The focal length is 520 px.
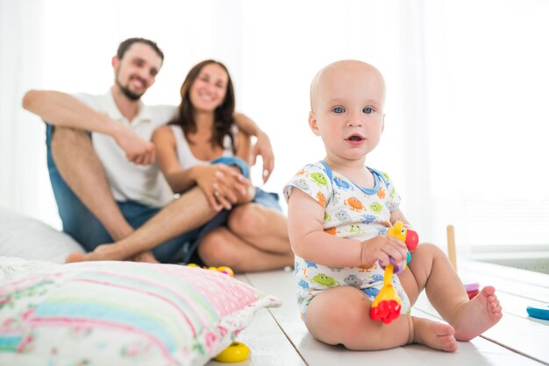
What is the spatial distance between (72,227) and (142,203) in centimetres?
32

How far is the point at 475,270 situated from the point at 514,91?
1442mm

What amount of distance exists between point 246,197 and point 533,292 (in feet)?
3.58

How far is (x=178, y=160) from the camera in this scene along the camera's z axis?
231 centimetres

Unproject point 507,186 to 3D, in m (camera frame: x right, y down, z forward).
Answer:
(1.45, 0.02, 3.24)

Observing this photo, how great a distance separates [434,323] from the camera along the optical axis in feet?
2.99

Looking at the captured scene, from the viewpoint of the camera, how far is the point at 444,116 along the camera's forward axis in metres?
3.35

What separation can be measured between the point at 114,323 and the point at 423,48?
3190mm

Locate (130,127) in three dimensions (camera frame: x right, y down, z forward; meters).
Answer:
(-0.65, -0.25, 2.35)

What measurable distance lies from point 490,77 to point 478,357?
9.15ft

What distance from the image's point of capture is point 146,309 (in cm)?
69

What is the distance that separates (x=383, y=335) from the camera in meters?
0.91

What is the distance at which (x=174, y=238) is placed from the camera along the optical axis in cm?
212

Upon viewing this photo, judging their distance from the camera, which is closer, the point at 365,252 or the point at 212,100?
the point at 365,252

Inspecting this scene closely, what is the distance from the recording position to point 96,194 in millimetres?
2031

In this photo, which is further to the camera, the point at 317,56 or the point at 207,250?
the point at 317,56

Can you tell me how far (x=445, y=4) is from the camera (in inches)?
134

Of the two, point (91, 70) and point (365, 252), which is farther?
point (91, 70)

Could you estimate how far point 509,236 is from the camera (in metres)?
3.26

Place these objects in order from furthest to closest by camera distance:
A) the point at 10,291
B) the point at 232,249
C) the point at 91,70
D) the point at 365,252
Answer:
1. the point at 91,70
2. the point at 232,249
3. the point at 365,252
4. the point at 10,291

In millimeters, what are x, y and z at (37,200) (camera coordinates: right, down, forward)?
(-1398, 106, 3074)

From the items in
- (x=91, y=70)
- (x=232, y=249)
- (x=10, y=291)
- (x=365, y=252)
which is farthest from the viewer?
(x=91, y=70)

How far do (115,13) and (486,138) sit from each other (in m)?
2.42
